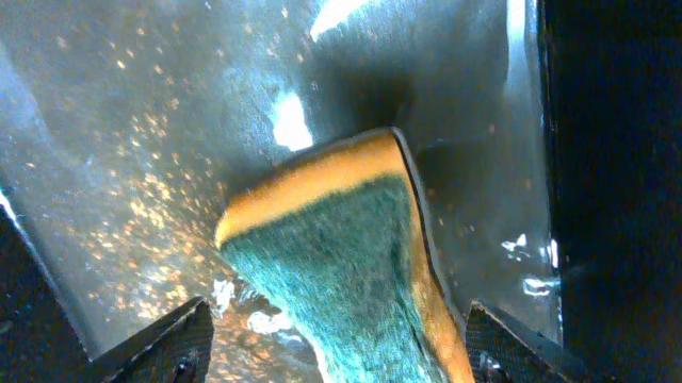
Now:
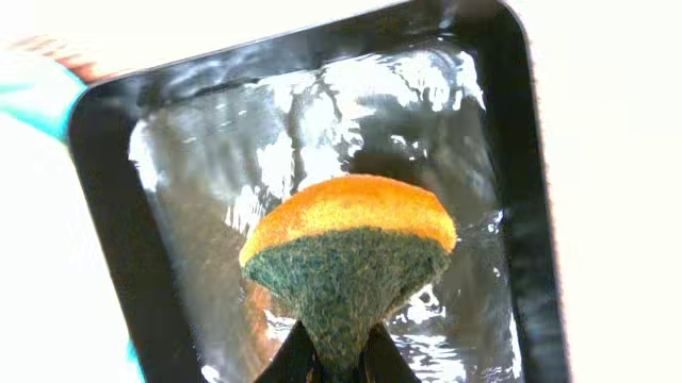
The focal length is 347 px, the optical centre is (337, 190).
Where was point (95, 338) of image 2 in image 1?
out of view
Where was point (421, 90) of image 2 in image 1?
out of view
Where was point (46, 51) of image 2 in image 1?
out of view
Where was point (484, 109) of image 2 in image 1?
out of view
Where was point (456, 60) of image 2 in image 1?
out of view
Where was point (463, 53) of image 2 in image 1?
out of view
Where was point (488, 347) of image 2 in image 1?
[510, 284]
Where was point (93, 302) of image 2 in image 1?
out of view
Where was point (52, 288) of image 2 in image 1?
out of view
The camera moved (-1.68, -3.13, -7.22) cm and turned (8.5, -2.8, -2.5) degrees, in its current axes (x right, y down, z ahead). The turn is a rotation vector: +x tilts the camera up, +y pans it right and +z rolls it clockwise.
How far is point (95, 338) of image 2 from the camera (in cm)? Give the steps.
In image 1: out of view, so can't triangulate
Depth ~ 20.2 cm
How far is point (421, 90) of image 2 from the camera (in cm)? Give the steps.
In image 1: out of view, so can't triangulate
Depth ~ 16.1 cm
